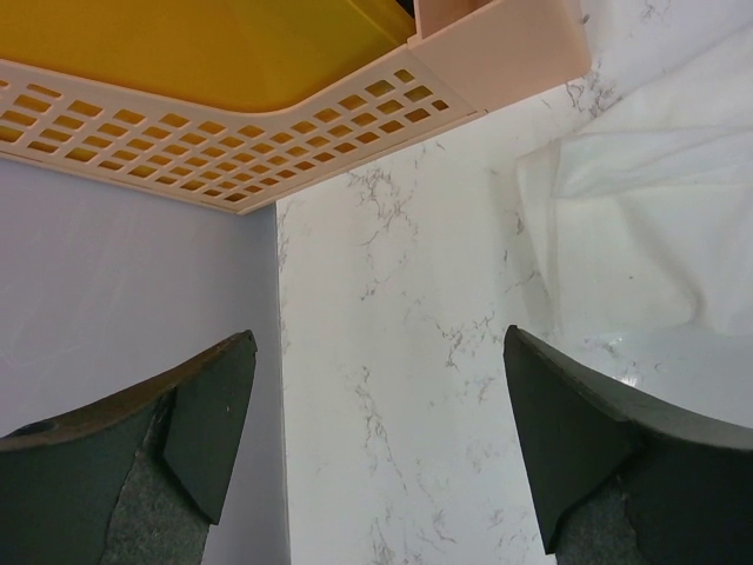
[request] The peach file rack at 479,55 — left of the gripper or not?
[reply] no
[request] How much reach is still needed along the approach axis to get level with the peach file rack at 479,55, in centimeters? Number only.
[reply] 16.5
